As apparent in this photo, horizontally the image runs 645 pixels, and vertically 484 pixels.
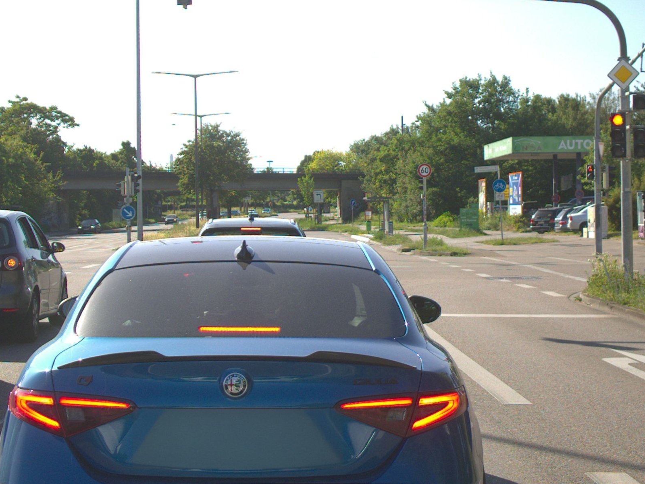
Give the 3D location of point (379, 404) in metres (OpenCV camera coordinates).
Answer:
(0.19, 0.53, 4.57)

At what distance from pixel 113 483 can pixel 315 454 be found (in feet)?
2.24

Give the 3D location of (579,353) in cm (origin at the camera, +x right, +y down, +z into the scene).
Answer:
(294, 126, 1587)

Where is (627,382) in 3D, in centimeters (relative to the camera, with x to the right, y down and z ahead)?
(291, 133, 1323)

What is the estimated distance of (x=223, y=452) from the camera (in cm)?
472

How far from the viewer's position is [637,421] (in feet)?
34.5

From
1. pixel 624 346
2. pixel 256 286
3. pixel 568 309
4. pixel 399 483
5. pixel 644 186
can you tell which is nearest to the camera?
pixel 399 483

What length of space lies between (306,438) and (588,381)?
8901 millimetres

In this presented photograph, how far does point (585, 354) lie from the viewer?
15723 mm

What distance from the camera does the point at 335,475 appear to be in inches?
182

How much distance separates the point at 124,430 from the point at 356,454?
777mm

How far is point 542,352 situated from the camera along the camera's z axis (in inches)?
624

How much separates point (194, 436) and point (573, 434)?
19.3 ft

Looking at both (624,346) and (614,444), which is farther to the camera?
(624,346)

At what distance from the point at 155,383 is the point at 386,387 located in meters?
0.77

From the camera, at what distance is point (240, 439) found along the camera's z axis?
459cm

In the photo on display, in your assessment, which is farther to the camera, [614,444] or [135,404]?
[614,444]

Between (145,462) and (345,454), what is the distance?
2.20 ft

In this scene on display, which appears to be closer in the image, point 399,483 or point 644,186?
point 399,483

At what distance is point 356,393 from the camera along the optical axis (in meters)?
4.60

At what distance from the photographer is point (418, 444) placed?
4.59m

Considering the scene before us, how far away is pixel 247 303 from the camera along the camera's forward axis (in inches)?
189

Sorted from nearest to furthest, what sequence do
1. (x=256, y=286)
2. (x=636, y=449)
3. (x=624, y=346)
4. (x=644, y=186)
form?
(x=256, y=286) < (x=636, y=449) < (x=624, y=346) < (x=644, y=186)
